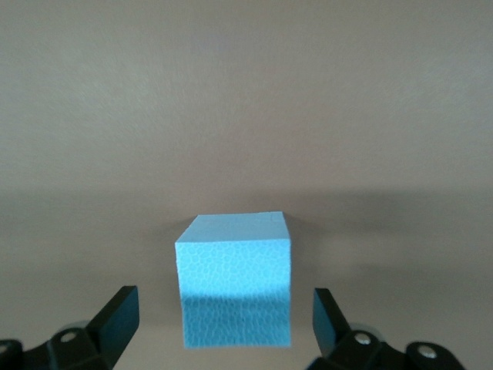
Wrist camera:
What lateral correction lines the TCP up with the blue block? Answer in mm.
Right by 3 millimeters.

